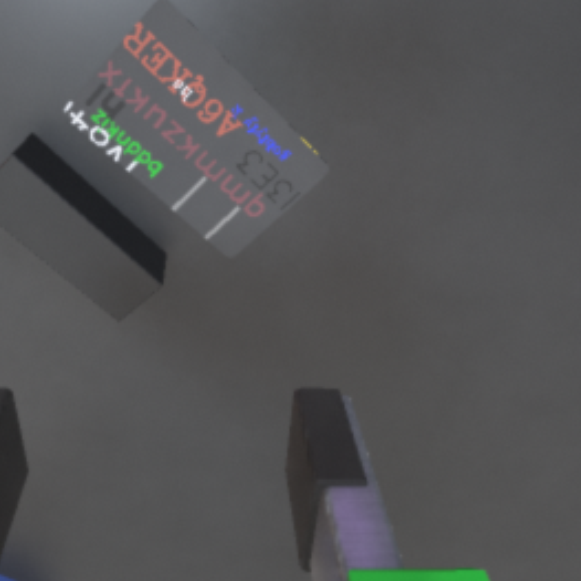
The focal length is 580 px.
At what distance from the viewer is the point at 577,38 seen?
8.24 inches

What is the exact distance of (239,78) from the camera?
7.81 inches

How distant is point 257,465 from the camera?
30.1cm

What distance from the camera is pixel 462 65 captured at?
0.208 meters

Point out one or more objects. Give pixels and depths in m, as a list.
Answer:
- card (195, 131): 0.206 m
- block (74, 228): 0.193 m

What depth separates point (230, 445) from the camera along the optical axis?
291 mm

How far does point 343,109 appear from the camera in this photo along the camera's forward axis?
210 millimetres

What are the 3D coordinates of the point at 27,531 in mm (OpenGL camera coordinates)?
(-146, -133, -309)

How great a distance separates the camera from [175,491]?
305 mm

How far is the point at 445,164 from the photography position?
8.94 inches
